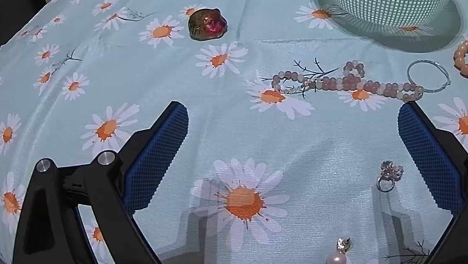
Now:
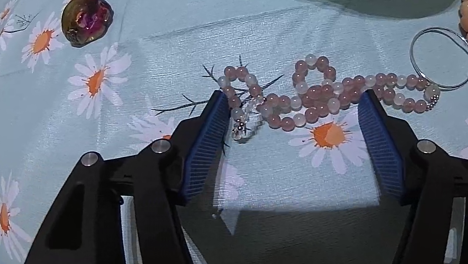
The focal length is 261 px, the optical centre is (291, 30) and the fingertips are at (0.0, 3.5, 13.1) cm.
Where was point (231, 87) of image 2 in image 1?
[310, 71]
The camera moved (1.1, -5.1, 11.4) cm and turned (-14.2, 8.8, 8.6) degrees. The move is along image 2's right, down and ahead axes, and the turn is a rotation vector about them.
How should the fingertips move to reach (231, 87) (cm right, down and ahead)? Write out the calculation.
In image 1: (310, 71)
Lens distortion: small
Corrected for the turn = (310, 71) rotated by (14.2, -8.8, -8.6) degrees = (271, 6)
Shift in y = 6 - 87 = -81 px
Pixels from centre = 6 - 30 = -24 px
Depth = (focal length * move down - pixels from centre * move ahead) / shift = (261 * (-5.1) - (-24) * 11.4) / (-81) = (-1331.1 - (-273.6)) / (-81) = -1057.5 / (-81) = 13.1 cm
Right of the camera: about -3.1 cm
Down from the camera: about 3.0 cm
From the fingertips = (right, down, depth) - fingertips = (-3.1, 3.0, 13.1) - (0.0, 3.5, 13.1) = (-3.1, -0.5, 0.0) cm
If I closed now, would that point be between the fingertips? maybe
